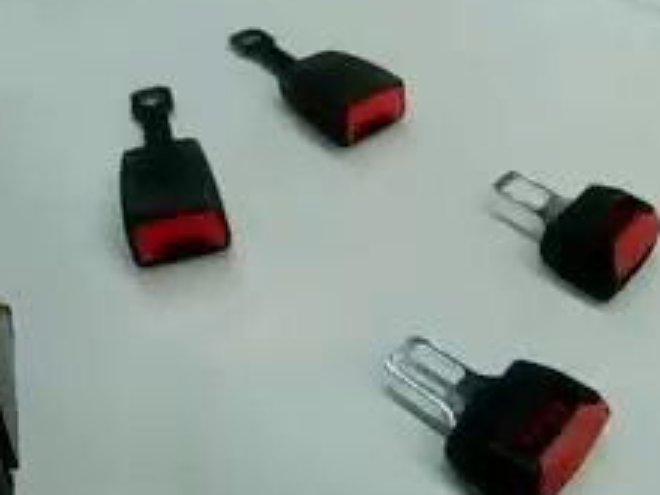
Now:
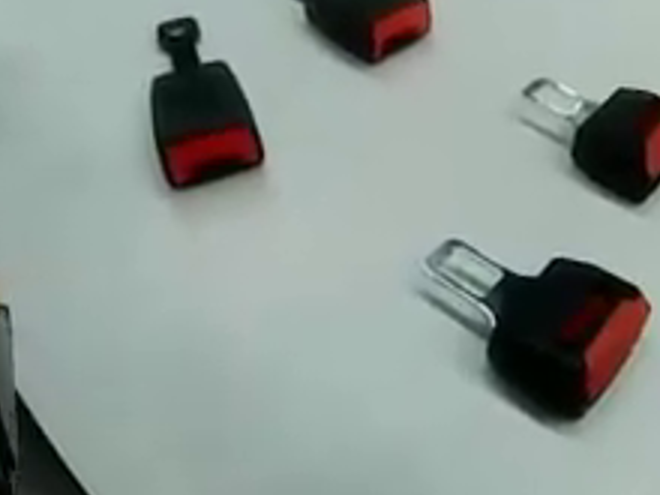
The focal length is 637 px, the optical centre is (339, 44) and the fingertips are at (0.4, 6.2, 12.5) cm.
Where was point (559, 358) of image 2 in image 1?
[516, 461]
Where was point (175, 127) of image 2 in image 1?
[143, 204]
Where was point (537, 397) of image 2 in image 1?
out of view
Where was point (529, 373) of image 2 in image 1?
[486, 473]
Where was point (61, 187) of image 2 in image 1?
[30, 252]
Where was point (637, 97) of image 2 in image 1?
[608, 196]
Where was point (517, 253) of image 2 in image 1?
[479, 354]
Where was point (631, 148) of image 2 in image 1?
[600, 249]
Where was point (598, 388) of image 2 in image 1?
[552, 490]
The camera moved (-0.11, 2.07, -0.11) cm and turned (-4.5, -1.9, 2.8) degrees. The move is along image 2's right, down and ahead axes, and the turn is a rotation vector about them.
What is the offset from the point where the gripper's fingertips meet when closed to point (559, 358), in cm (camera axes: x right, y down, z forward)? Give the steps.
In image 1: (516, 461)
Lens distortion: too large to triangulate
Depth ≈ 19.6 cm
Right of the camera ≈ 7.8 cm
Down from the camera ≈ 11.2 cm
From the fingertips = (right, down, depth) - fingertips = (7.8, 11.2, 19.6) - (0.4, 6.2, 12.5) = (7.4, 5.0, 7.1) cm
Would the fingertips close on that exact spot? no
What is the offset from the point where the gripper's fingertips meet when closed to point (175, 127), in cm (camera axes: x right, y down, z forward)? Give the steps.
In image 1: (143, 204)
Lens distortion: too large to triangulate
Depth ≈ 32.0 cm
Right of the camera ≈ -8.5 cm
Down from the camera ≈ 4.3 cm
From the fingertips = (right, down, depth) - fingertips = (-8.5, 4.3, 32.0) - (0.4, 6.2, 12.5) = (-8.9, -1.9, 19.5) cm
Would the fingertips close on that exact spot? no
